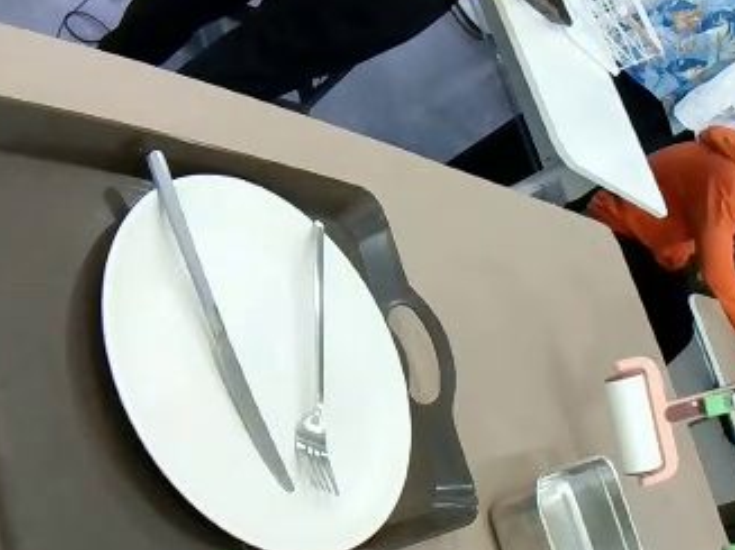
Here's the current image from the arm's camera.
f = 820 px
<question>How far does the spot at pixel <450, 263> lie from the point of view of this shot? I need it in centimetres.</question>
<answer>79.6 centimetres</answer>
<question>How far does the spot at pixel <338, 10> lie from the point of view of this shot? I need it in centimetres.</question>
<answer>119.8 centimetres</answer>
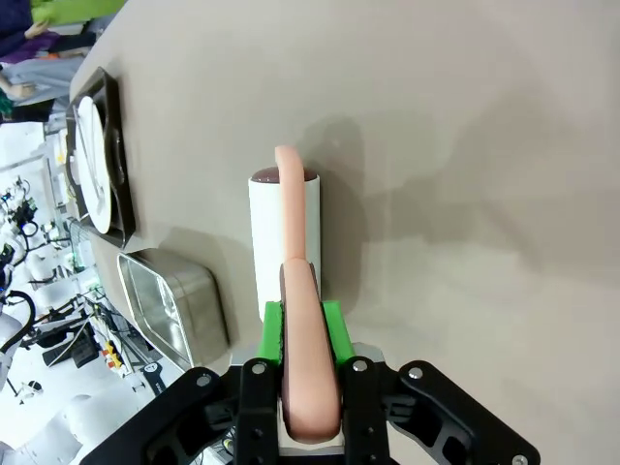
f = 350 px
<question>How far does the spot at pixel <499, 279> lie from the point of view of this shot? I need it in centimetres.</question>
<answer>16.4 centimetres</answer>
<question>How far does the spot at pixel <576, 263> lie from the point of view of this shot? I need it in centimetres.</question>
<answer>13.3 centimetres</answer>
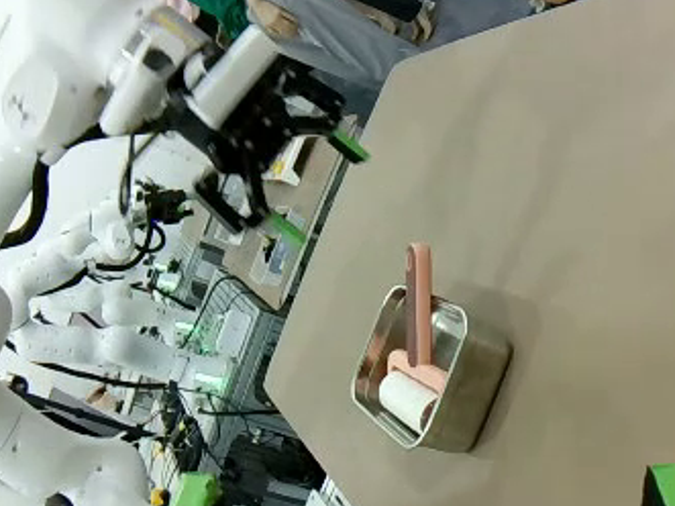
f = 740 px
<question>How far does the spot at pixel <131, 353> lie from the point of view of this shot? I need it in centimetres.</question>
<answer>210.2 centimetres</answer>
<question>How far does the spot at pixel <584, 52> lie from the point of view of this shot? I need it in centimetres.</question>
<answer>68.3 centimetres</answer>
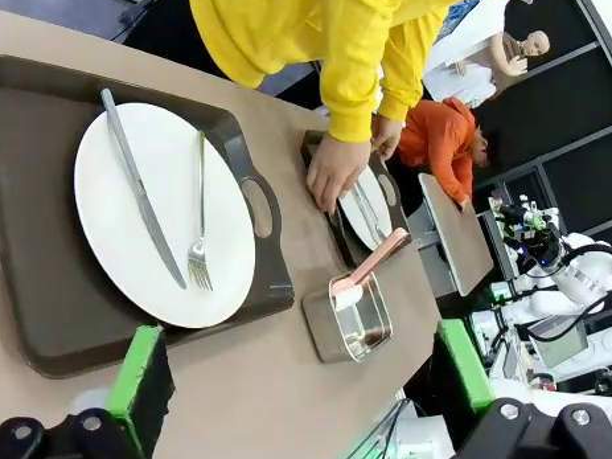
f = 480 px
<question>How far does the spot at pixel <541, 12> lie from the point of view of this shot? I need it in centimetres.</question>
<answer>405.8 centimetres</answer>
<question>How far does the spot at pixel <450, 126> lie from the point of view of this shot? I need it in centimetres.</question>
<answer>235.1 centimetres</answer>
